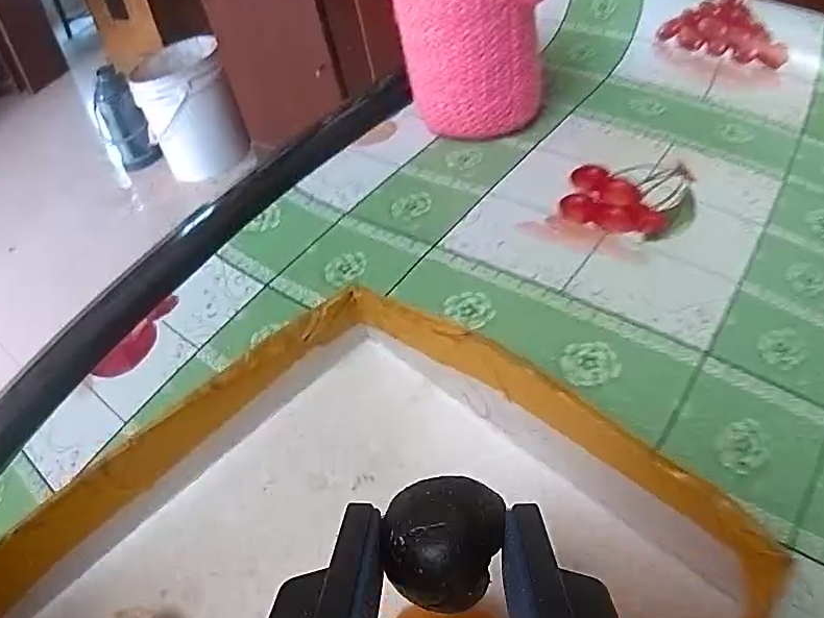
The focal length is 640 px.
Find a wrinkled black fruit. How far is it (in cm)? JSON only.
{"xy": [441, 528], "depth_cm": 11.4}
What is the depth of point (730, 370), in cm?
23.1
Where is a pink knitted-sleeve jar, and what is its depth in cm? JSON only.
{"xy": [465, 34], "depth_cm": 30.1}
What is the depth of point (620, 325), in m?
0.253
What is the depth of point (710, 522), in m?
0.158
